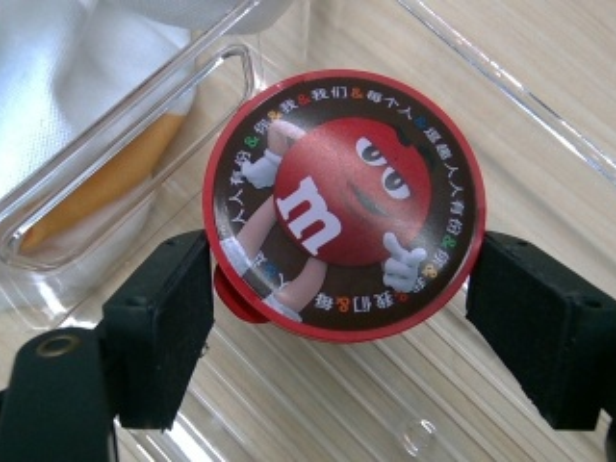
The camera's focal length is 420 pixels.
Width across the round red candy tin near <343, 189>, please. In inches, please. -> 2.1 in
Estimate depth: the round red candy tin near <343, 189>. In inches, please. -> 3.1 in
